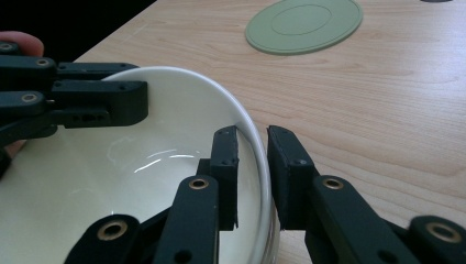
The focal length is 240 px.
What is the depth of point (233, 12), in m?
0.42
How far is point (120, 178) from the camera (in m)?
0.17
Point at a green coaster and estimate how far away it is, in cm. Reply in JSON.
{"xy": [298, 26], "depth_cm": 32.9}
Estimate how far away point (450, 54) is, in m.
0.23
